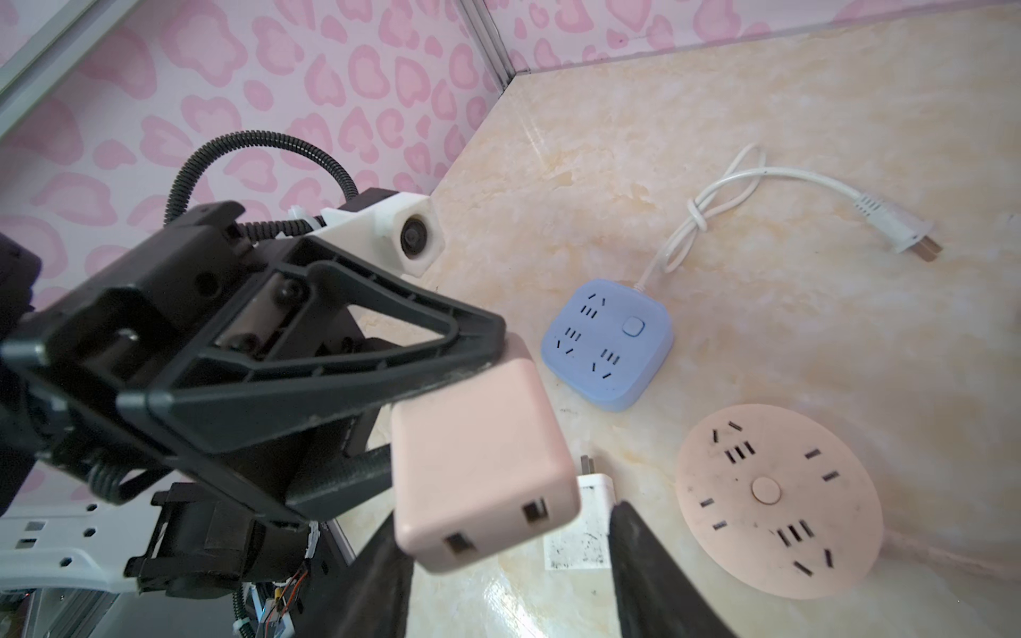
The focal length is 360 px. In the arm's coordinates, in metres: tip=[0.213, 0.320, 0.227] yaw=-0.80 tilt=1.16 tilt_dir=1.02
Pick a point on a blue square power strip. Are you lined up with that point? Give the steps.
Blue square power strip: at (607, 344)
Going straight down, the gripper lands at: (509, 524)
Offset right in the image: about -0.002 m
Offset up in the image: about 0.153 m
Image right, in the arm's axes = (cos(yaw), sin(yaw)) = (cos(-0.80), sin(-0.80)) = (0.697, -0.717)
Image up, in the arm's axes = (-sin(yaw), cos(yaw)) = (0.717, 0.697)
Move = offset right * image right + offset up * image up = -0.002 * (0.697, -0.717) + 0.153 * (0.717, 0.697) = (0.108, 0.108) m
Target = tip + move = (0.213, 0.320) + (0.108, 0.108) = (0.321, 0.428) m
Length of the move = sqrt(0.108^2 + 0.108^2) = 0.153 m
Lined up (within 0.02 m)? 0.153 >= 0.02, so no
